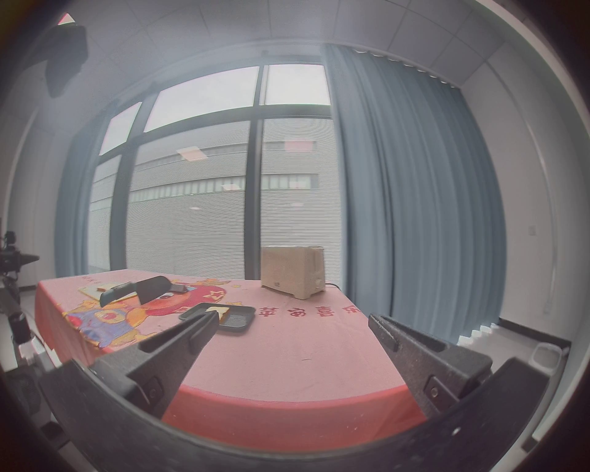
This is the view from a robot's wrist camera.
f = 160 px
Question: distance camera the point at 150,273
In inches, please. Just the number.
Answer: 27

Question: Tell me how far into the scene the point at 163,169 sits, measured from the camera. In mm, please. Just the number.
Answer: 1174

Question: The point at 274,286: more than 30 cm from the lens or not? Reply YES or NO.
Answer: YES

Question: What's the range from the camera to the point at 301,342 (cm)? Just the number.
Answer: 25

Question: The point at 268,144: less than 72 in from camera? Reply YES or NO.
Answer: YES

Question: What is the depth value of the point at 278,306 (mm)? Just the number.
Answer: 411

